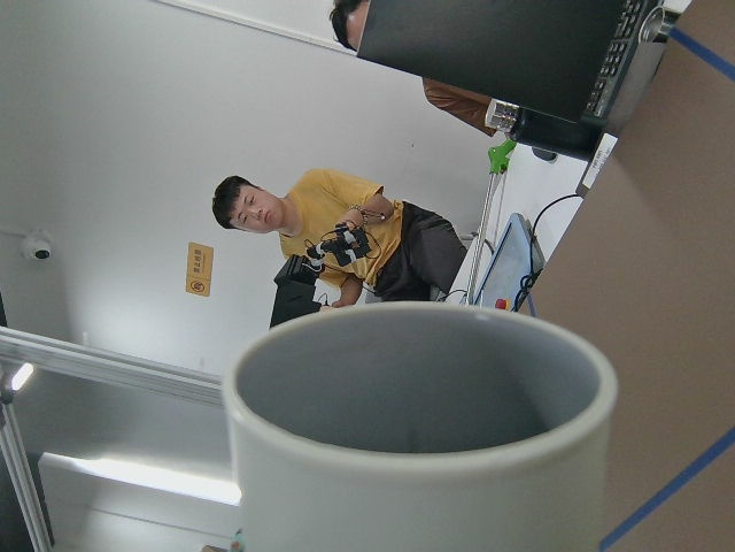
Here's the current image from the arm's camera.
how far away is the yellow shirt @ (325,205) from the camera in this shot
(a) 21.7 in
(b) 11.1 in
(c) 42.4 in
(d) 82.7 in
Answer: d
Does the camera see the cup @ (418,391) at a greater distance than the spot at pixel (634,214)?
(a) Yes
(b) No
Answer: b
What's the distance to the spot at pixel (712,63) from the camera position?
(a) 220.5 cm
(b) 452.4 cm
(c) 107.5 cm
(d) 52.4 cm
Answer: d
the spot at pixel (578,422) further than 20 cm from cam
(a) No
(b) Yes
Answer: a
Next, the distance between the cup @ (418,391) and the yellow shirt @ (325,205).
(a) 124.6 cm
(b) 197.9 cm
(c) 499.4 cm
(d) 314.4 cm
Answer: b
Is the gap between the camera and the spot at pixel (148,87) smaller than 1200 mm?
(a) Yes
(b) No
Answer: b
